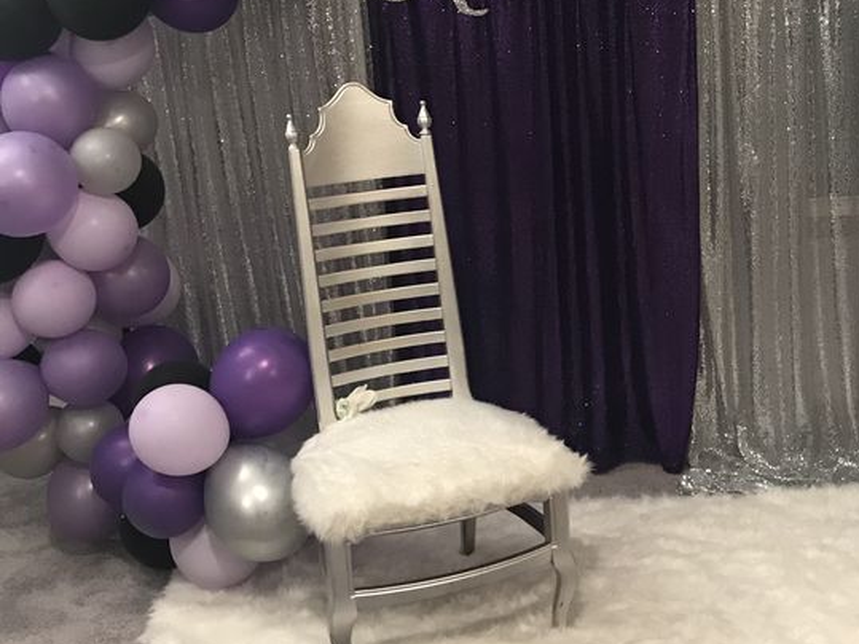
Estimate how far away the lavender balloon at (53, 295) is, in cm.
269.5
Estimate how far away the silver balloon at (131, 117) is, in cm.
280.5
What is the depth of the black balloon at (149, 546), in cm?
285.9
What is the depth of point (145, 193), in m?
2.887
